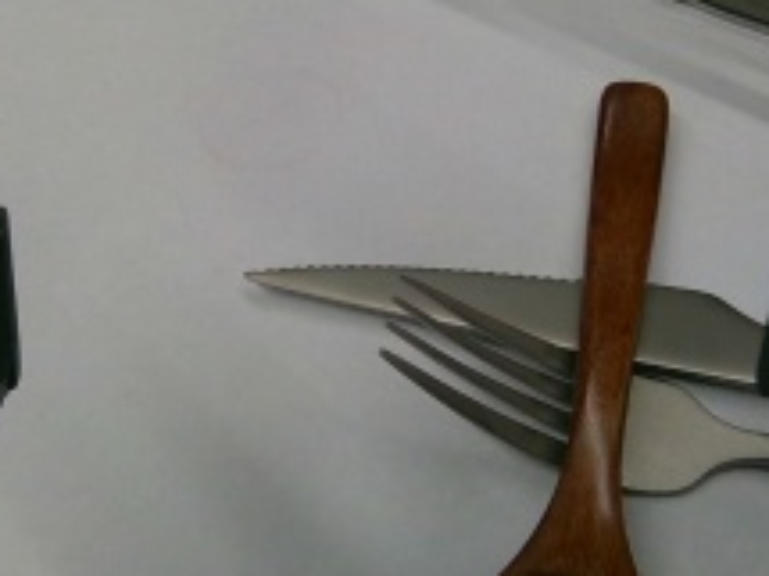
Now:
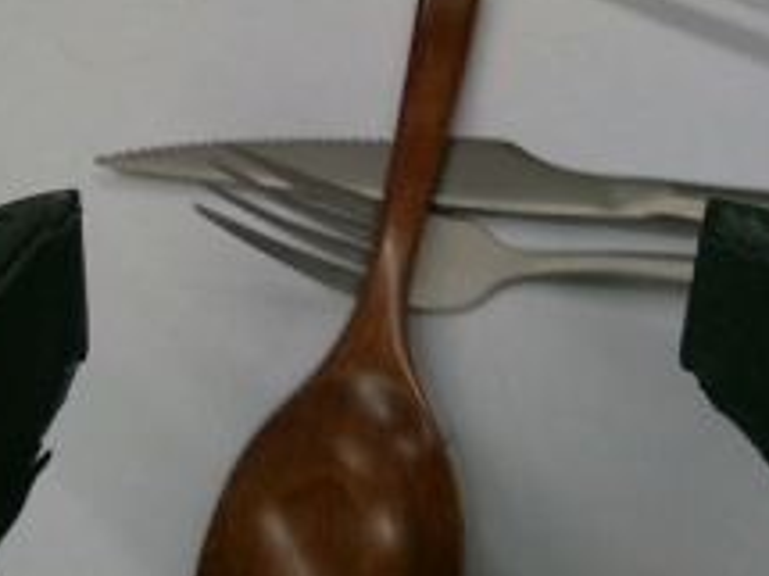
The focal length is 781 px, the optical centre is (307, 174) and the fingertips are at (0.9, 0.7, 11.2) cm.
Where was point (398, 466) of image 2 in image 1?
out of view
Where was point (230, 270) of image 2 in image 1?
[397, 416]
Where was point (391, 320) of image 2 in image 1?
[602, 502]
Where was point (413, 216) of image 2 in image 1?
[619, 377]
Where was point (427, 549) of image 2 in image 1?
out of view
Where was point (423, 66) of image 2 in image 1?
[612, 200]
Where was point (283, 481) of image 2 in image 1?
out of view
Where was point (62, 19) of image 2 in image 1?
[204, 114]
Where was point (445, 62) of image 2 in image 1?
[636, 197]
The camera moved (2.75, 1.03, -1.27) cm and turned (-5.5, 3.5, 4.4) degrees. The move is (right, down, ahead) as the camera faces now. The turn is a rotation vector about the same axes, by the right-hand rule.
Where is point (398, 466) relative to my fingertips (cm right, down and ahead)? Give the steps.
Match in image 1: out of view, so can't triangulate
Estimated depth ≈ 12.6 cm
Right of the camera = (x − centre x) × depth / focal length = (398 − 307) × 12.6 / 781 = 1.5 cm
Down from the camera = (y − centre y) × depth / focal length = (466 − 174) × 12.6 / 781 = 4.7 cm
From the fingertips = (right, down, depth) − fingertips = (1.5, 4.7, 12.6) − (0.9, 0.7, 11.2) = (0.6, 4.0, 1.4) cm
Would closing now pinch that exact spot? no
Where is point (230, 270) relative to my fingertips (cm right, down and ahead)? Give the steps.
Match in image 1: (397, 416)
Lens distortion: small
Corrected for the turn = (397, 416) rotated by (5.5, -3.5, -4.4) degrees = (362, 329)
Shift in x = 362 − 230 = 132 px
Pixels from centre = 362 − 307 = 55 px
Depth = (focal length × move right − pixels from centre × move ahead) / shift = (781 × 2.75 − 55 × (-1.27)) / 132 = (2147.75 − (-69.85)) / 132 = 2217.6 / 132 = 16.8 cm
Right of the camera = (x − centre x) × depth / focal length = (230 − 307) × 16.8 / 781 = -1.7 cm
Down from the camera = (y − centre y) × depth / focal length = (270 − 174) × 16.8 / 781 = 2.1 cm
From the fingertips = (right, down, depth) − fingertips = (-1.7, 2.1, 16.8) − (0.9, 0.7, 11.2) = (-2.6, 1.4, 5.6) cm
Would closing now pinch that exact spot? no
